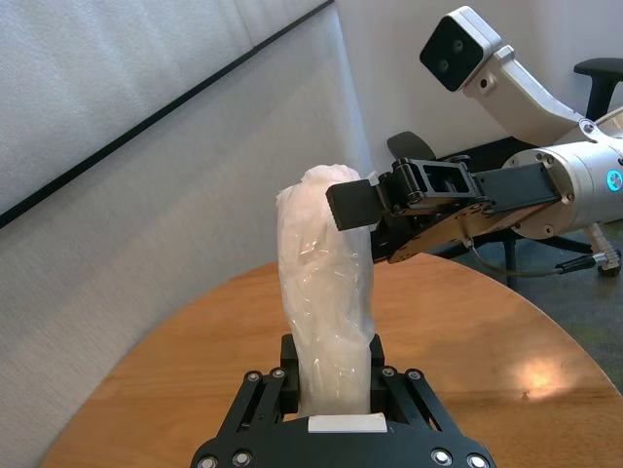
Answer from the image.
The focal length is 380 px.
closer to camera: point <119, 245> or point <40, 308>? Format: JSON
=> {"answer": "point <40, 308>"}
camera to point <622, 361> distance pls
I need it in m. A rough figure will do. Format: JSON
=> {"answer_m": 1.04}
Depth estimate for point <530, 377>, please. I need it in m. A rough figure will do. Format: JSON
=> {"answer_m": 0.32}
Tell me the distance from the viewpoint to point <141, 306>. I need it in m. A rough figure will do. Format: JSON
=> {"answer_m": 0.58}
Give the depth of point <83, 320> relative to the camera. I need it in m. A rough figure will do. Format: JSON
=> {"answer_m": 0.51}
What is the depth value of point <238, 441>? I need it in m. A rough figure will do. Format: JSON
=> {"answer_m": 0.10}
